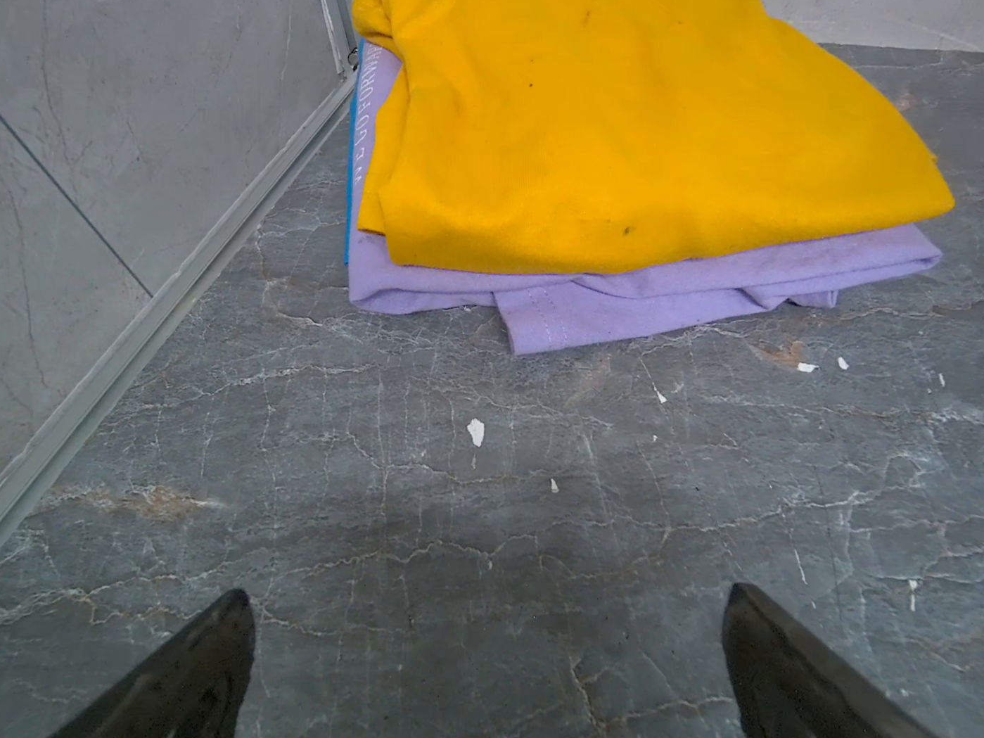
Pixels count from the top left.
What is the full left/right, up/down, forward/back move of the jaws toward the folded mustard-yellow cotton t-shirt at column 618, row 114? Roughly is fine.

2 in to the right / 3 in up / 5 in forward.

